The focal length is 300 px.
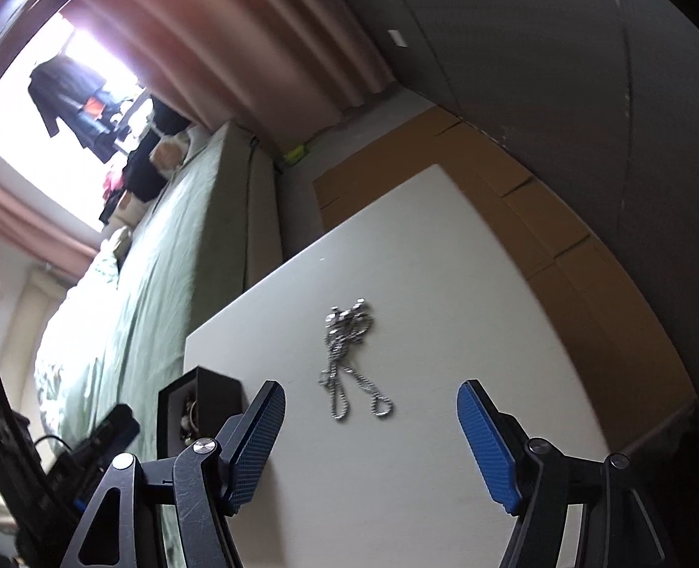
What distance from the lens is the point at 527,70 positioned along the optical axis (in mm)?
417

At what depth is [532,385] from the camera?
153 mm

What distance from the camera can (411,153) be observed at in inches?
41.13

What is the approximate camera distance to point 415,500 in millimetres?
157

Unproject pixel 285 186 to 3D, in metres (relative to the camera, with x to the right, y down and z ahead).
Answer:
(-0.325, -0.493, 1.461)

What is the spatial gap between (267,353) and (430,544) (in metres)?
0.24

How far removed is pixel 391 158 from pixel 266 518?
3.766ft

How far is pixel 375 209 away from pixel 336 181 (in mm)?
979

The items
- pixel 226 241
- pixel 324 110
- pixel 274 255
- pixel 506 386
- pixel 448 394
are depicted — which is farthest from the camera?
pixel 324 110

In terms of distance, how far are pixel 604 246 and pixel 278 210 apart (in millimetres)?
1290

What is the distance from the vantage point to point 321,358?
0.859 feet

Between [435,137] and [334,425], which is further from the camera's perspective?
[435,137]

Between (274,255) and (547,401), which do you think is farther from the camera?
(274,255)

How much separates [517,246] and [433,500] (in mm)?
644

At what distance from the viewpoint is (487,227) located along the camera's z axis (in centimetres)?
22.3

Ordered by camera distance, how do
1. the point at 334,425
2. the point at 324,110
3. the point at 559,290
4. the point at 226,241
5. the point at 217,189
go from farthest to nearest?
the point at 324,110
the point at 217,189
the point at 226,241
the point at 559,290
the point at 334,425

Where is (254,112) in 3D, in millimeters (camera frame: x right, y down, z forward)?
(-490, -872, 1309)

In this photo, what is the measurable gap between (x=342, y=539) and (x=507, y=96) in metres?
0.86

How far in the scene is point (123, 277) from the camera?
1.13 meters

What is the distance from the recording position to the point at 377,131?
1254 millimetres

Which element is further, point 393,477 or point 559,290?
point 559,290

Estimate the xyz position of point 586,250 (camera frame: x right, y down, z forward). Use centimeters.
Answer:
(53.4, -8.8, 53.2)

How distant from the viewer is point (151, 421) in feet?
1.31
